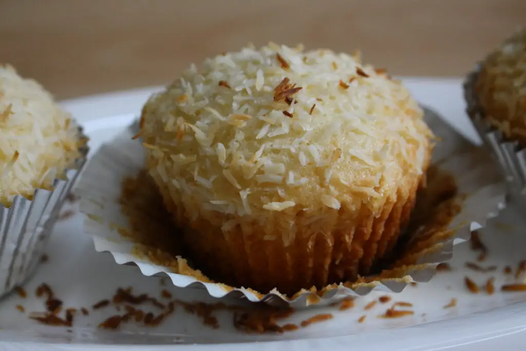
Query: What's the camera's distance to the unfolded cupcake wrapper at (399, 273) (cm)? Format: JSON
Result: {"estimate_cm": 18.2}
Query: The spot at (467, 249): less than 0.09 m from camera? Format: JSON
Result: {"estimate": false}
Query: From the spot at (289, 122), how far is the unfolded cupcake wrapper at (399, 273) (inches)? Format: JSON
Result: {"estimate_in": 1.8}
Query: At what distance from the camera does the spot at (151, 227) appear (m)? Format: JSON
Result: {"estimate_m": 0.201}
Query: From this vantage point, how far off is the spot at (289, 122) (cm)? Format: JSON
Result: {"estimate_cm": 17.0}
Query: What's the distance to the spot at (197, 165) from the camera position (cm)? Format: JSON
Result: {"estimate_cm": 17.4}
